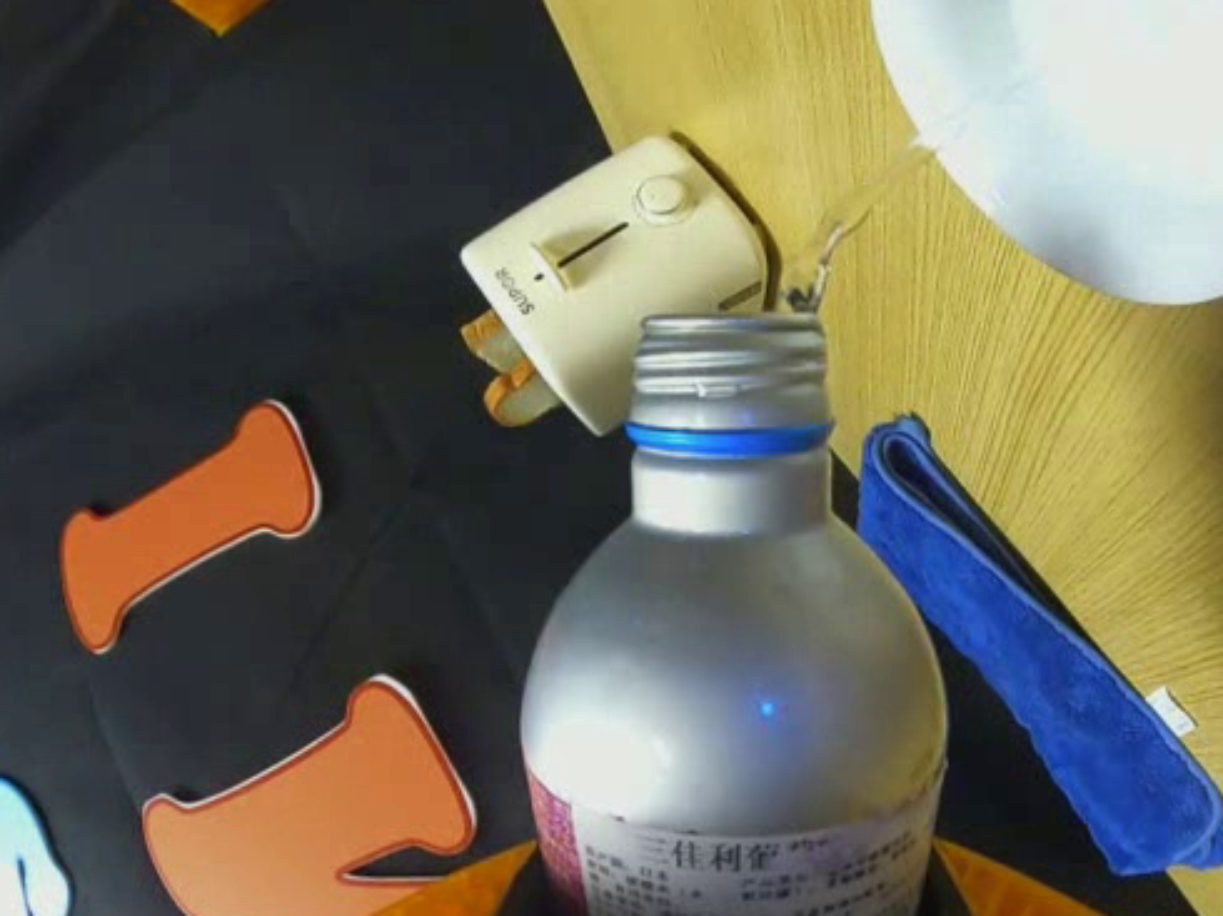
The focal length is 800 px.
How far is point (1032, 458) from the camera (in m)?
0.34
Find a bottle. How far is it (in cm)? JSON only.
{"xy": [735, 720], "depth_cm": 9.1}
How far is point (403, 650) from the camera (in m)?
0.55
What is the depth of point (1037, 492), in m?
0.35
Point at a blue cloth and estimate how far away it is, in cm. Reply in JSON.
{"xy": [1144, 794], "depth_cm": 36.2}
